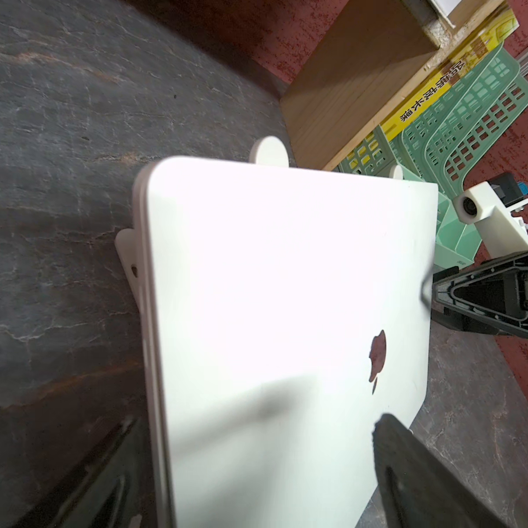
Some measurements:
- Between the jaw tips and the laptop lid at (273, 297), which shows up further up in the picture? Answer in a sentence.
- The laptop lid at (273, 297) is further up in the picture.
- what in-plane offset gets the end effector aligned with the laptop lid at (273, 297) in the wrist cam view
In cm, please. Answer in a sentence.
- Correction is 0.5 cm to the right and 3.1 cm up.
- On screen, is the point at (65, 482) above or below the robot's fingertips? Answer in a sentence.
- In the picture, the point at (65, 482) is below the robot's fingertips.
